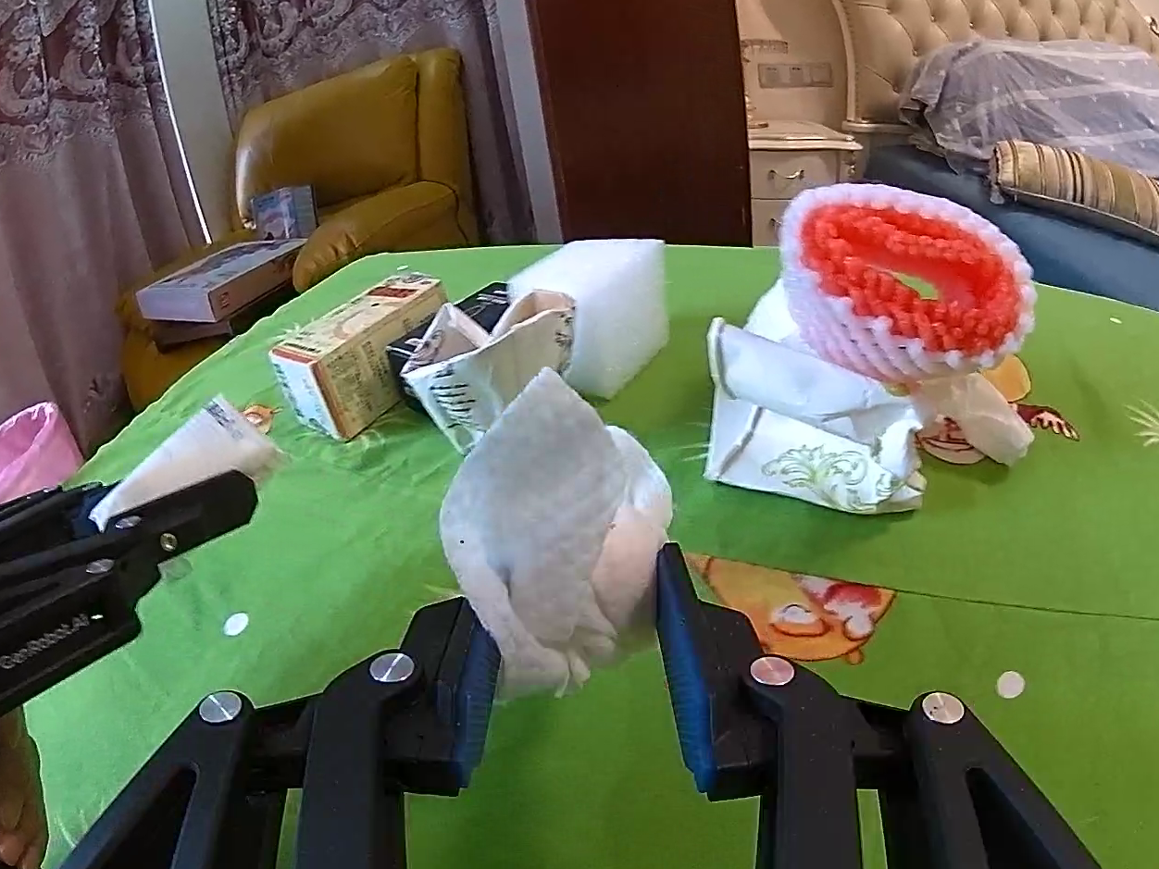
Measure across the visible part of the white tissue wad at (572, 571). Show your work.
True size ≈ 4.7 cm
Edges: (457, 474), (646, 634)
Size in the image = √((646 − 457)² + (634 − 474)²) = 248 px
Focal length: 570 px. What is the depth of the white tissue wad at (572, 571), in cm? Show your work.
Depth = focal length × true size / size in the image = 570 × 4.7 / 248 = 10.8 cm
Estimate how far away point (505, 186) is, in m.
1.718
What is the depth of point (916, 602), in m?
0.158
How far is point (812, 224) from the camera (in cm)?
14.9
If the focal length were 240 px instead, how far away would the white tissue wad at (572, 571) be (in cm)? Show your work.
Depth = focal length × true size / size in the image = 240 × 4.7 / 248 = 4.5 cm
